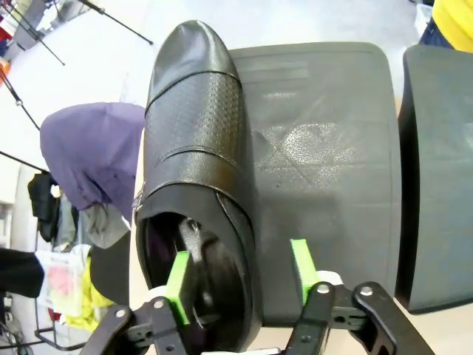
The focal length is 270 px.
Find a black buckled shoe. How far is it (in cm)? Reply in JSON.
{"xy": [196, 200], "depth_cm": 13.4}
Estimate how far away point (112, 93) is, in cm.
161.8
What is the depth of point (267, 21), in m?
1.324
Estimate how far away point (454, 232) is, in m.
0.184
